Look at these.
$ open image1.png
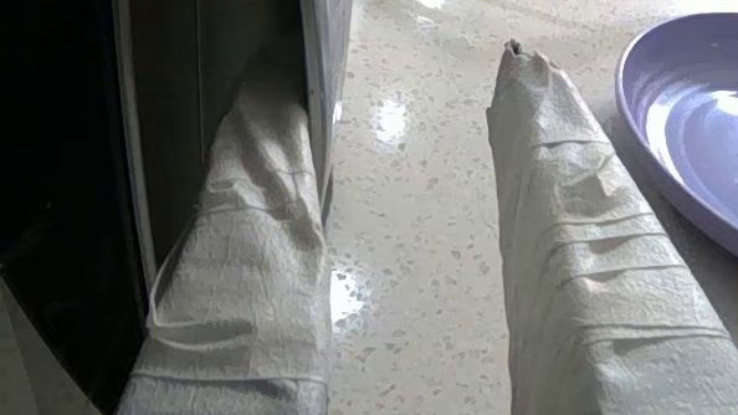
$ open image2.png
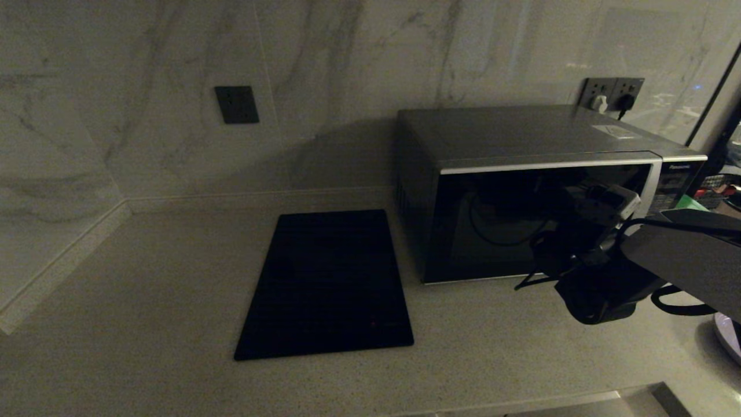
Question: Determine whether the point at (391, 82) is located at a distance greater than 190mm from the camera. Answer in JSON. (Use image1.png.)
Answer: {"answer": true}

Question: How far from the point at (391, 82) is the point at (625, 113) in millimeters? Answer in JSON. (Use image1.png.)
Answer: {"answer_mm": 111}

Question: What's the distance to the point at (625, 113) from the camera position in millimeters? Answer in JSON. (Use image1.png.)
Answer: {"answer_mm": 352}

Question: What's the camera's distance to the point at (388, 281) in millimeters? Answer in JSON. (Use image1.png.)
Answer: {"answer_mm": 309}

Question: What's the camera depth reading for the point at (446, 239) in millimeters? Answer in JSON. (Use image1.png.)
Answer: {"answer_mm": 326}

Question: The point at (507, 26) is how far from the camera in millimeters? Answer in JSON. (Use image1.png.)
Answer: {"answer_mm": 440}

